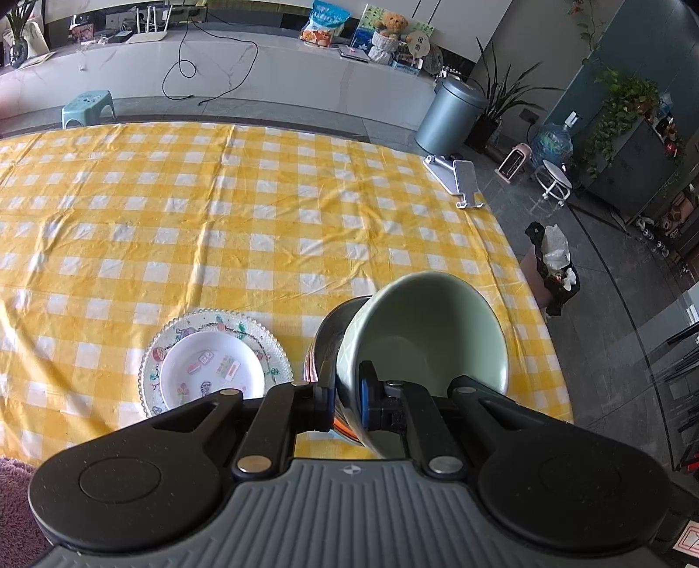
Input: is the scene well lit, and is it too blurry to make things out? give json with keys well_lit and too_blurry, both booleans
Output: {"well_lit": true, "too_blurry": false}
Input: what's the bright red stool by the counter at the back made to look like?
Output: the stool by the counter is actually light blue, not red, and it just looks like a plain little stool.
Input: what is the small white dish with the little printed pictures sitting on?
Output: it's sitting on a larger plate with a decorated rim.
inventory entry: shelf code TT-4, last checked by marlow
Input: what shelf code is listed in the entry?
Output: shelf code TT-4
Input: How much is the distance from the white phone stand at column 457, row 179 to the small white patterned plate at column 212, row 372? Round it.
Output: They're about 50 cm apart.
